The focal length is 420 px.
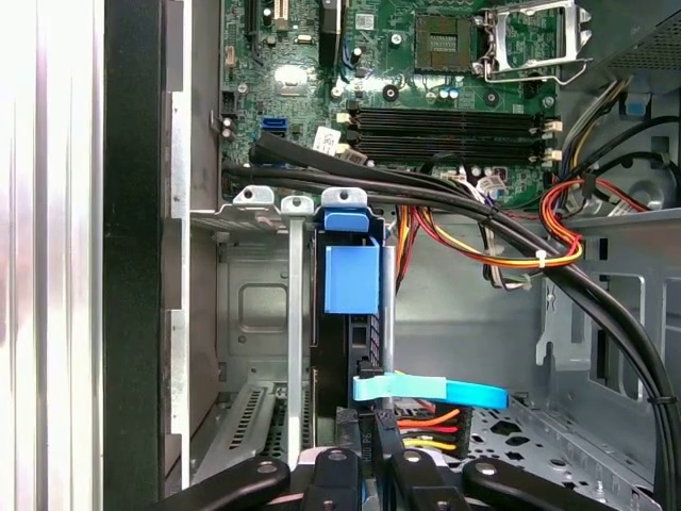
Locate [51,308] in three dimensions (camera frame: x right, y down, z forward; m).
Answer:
(-0.212, 0.035, 0.306)

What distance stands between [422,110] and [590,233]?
0.460 feet

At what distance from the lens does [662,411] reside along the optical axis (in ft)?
0.633

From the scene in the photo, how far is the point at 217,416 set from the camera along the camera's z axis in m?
0.286

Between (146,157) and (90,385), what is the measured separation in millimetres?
244

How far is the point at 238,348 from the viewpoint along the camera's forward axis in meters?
0.310

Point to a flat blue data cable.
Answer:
[426,393]

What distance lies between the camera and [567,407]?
297 millimetres

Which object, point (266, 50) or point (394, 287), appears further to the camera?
point (266, 50)

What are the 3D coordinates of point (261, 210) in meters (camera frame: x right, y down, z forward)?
(-0.032, -0.020, 0.170)

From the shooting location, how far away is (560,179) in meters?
0.301

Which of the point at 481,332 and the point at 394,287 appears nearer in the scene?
the point at 394,287

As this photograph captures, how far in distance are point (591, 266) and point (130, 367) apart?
273 mm

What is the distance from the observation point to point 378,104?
301 mm

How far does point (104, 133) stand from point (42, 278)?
0.225 m

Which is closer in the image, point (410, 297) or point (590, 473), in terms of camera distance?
point (590, 473)

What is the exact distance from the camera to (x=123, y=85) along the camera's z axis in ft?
0.453

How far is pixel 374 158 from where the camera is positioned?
11.64 inches
